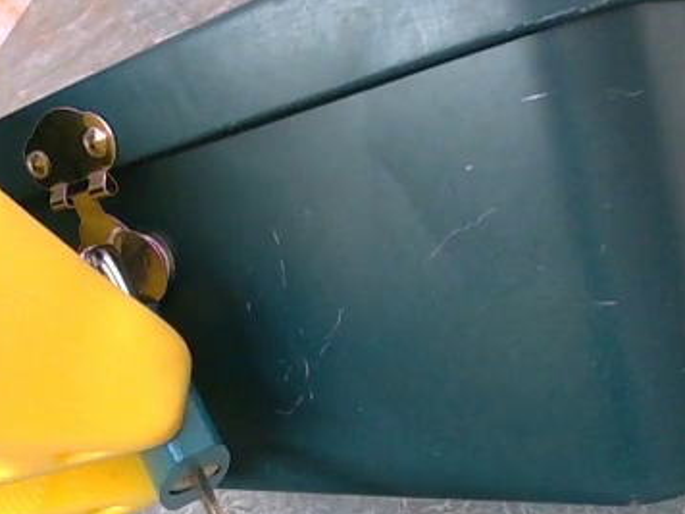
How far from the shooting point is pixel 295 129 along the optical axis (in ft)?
0.312

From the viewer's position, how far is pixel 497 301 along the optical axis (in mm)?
90

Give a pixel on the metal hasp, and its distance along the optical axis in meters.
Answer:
[72,153], 0.113 meters

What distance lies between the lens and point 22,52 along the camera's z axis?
0.623 metres

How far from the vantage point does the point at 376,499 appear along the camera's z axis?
21.0 cm

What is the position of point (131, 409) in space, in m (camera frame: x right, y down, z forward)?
(-0.026, 0.019, 0.091)

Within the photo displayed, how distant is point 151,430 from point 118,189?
1.53 inches

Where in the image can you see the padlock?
(189, 428)

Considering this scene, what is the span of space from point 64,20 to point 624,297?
1.994 feet

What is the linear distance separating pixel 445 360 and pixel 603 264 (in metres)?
0.022

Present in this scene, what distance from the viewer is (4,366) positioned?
0.260 feet

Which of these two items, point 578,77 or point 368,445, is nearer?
point 578,77

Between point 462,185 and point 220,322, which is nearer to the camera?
point 462,185

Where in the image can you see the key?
[216,505]

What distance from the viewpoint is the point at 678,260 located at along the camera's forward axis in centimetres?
8.8

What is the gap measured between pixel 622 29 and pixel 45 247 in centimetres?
6.9

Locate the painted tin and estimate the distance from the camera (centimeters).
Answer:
[472, 210], 8.9 centimeters

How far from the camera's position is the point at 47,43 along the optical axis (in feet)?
1.958

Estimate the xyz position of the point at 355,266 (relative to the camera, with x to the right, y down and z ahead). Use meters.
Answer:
(0.001, 0.001, 0.098)

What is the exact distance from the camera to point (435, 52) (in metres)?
0.085
